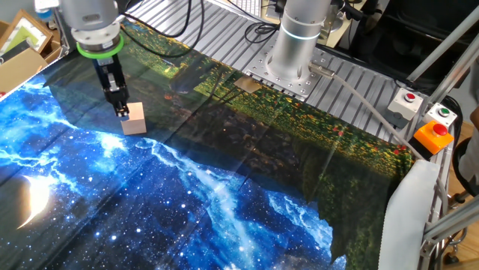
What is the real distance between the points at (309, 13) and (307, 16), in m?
0.01
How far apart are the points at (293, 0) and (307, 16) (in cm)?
5.9
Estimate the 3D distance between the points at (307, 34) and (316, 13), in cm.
7.1
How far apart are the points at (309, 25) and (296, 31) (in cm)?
4.2
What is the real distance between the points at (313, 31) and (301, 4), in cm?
9.3
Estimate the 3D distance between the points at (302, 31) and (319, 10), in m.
0.08
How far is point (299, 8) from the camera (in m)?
0.95
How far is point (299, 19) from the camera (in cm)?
97.0
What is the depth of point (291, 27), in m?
1.00
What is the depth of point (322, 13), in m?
0.96
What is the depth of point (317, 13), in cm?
95.3
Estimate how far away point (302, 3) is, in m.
0.94
